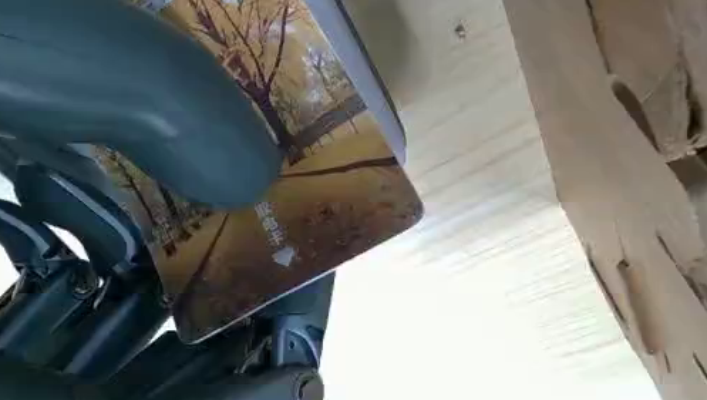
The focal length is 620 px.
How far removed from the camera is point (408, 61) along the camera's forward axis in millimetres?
187

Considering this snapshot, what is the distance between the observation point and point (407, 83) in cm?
19.3

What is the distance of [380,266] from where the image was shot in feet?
0.833

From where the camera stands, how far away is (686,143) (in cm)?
8.9

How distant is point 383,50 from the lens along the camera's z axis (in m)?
0.183

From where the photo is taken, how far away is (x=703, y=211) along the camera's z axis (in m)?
0.092

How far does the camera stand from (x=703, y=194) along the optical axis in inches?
3.61
